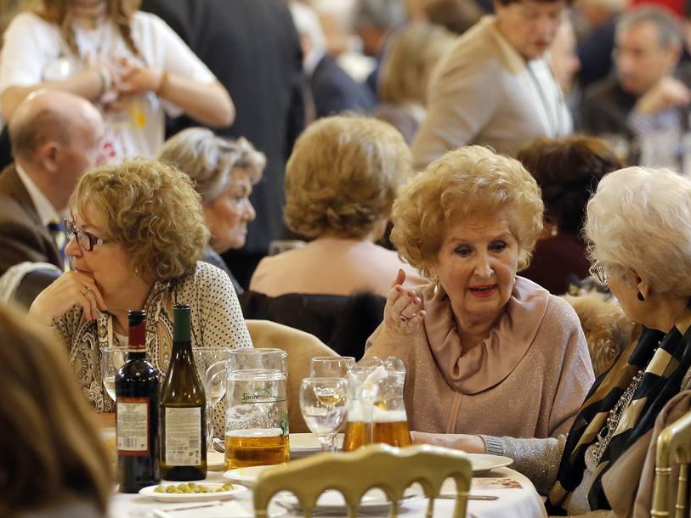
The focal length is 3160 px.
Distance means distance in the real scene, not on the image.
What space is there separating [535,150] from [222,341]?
1748 millimetres

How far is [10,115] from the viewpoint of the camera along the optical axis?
8572mm

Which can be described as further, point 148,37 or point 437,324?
point 148,37

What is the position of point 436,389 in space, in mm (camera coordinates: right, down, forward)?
(176, 252, 6100)

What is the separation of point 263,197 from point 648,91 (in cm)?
372

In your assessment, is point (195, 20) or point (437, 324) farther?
point (195, 20)

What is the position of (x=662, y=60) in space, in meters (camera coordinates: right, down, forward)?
(1.34, -0.84, 13.37)

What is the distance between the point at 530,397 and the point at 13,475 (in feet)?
9.86

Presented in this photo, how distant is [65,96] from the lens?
7.96 meters

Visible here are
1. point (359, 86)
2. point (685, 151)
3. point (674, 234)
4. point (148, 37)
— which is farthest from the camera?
point (359, 86)

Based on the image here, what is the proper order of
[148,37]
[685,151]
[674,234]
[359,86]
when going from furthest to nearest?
[359,86] > [685,151] > [148,37] > [674,234]

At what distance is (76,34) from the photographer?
8873mm

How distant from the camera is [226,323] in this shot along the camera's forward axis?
617cm

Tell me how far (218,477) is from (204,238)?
938 millimetres

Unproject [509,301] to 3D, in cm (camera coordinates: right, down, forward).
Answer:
(32, 8, 616)

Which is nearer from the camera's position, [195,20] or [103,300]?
[103,300]

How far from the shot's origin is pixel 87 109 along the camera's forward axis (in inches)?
313

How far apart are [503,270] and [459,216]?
135 millimetres

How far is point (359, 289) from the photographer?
708 cm

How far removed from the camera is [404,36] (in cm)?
1353

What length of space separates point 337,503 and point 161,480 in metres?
0.50

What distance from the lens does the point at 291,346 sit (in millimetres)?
6286

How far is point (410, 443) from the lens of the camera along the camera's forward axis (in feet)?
17.6
